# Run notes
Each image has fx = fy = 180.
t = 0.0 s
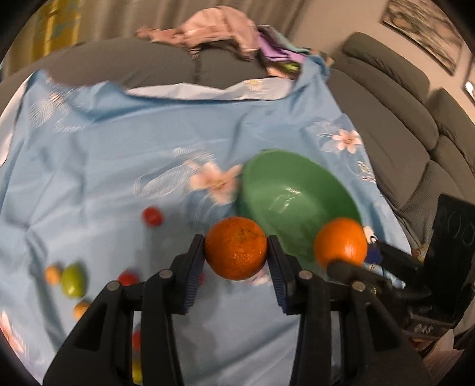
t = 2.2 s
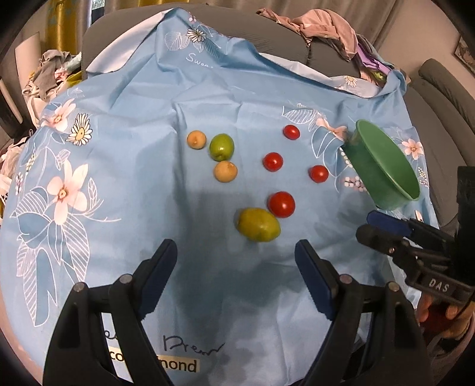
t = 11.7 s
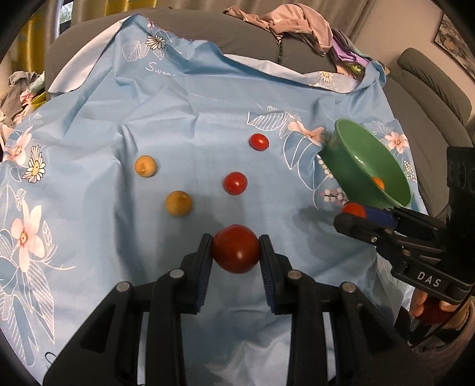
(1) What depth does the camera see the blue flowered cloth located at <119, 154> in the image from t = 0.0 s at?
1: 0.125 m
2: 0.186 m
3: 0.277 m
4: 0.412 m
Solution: 3
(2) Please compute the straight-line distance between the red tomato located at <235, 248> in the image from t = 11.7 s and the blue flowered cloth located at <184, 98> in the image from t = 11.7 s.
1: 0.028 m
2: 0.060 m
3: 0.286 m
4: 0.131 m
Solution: 3
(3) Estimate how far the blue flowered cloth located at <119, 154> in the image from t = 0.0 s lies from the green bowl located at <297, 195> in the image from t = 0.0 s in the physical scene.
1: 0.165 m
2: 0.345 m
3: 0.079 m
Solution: 2
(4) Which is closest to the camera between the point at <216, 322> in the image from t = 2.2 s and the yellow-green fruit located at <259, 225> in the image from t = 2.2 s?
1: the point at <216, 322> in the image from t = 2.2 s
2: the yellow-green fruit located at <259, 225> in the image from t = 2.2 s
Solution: 1
